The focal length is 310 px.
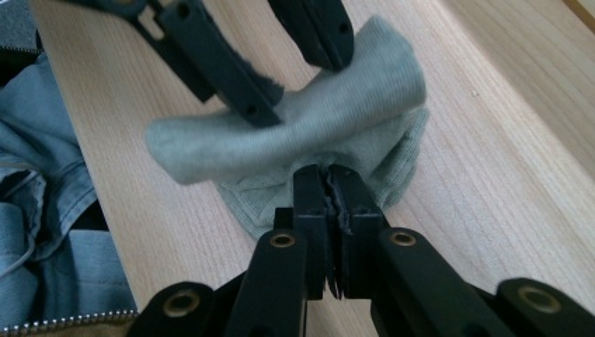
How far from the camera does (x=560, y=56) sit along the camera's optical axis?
0.129 metres

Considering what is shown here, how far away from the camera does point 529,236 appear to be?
0.370 feet

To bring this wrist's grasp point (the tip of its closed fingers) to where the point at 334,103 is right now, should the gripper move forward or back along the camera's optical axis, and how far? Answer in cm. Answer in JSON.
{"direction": "back", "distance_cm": 3.2}

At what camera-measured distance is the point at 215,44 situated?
0.069m

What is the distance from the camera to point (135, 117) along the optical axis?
0.136 meters

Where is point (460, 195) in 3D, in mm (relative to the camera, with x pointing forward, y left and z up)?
(118, -64, -11)

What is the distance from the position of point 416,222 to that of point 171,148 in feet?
0.297

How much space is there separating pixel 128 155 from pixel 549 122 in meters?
0.176

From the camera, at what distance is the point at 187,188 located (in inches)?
4.95

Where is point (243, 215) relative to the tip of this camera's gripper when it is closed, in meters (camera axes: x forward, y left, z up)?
(0.003, 0.029, -0.011)

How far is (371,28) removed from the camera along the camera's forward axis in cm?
8.2

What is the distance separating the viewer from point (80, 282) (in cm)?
15.2

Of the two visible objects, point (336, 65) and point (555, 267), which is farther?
point (555, 267)

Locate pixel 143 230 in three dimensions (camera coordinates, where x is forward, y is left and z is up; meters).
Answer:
(0.123, 0.062, -0.025)

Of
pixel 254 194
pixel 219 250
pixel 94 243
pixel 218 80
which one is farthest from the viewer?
pixel 94 243

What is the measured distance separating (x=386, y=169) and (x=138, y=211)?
0.100m

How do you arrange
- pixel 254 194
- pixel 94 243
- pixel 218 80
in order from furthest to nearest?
pixel 94 243
pixel 254 194
pixel 218 80

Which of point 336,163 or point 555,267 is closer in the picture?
point 336,163

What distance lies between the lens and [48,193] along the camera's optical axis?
0.166 meters

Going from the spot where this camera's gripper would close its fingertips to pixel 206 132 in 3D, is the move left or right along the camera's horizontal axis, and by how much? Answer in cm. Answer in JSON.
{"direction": "left", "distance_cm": 3.1}

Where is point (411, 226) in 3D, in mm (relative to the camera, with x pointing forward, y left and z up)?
(116, -44, -22)

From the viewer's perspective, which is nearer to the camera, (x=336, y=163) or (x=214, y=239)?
(x=336, y=163)

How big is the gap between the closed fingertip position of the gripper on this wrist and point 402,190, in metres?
0.032

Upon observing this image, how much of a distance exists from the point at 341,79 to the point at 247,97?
27mm

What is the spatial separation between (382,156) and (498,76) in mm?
79

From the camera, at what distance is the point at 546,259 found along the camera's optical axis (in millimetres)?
110

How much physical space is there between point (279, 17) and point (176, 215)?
0.276ft
